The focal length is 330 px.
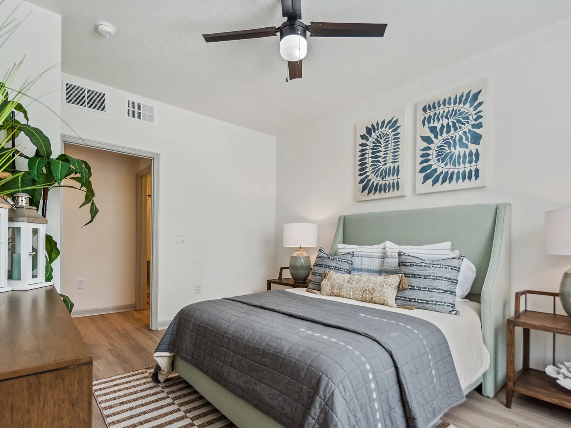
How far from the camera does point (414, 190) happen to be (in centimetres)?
317

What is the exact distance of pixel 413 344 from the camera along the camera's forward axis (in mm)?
1661

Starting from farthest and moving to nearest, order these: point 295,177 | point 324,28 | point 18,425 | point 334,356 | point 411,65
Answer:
1. point 295,177
2. point 411,65
3. point 324,28
4. point 334,356
5. point 18,425

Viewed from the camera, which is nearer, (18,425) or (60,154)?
(18,425)

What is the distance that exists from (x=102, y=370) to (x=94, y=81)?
2.65m

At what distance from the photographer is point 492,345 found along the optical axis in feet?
7.07

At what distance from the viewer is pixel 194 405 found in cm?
211

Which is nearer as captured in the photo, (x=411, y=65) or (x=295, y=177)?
(x=411, y=65)

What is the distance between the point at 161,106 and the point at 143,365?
2.70 metres

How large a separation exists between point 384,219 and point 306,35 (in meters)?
1.86

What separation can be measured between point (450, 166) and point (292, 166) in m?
2.23

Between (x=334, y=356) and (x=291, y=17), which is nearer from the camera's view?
(x=334, y=356)

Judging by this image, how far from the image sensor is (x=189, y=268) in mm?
3986

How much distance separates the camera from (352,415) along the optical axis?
1288 millimetres

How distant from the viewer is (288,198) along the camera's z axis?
4.65 metres

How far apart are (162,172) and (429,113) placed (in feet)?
9.43

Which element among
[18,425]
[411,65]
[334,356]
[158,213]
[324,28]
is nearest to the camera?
[18,425]

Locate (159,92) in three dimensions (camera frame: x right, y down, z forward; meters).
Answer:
(-1.32, -1.28, 3.54)

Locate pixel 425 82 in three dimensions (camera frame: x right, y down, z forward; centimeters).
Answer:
(133, -125, 312)

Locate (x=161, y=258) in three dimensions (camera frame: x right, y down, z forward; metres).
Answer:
(-1.38, 0.50, 3.77)

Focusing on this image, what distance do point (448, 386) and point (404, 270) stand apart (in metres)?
0.89

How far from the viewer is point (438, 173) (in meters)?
2.96

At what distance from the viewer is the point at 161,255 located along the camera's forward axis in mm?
3776
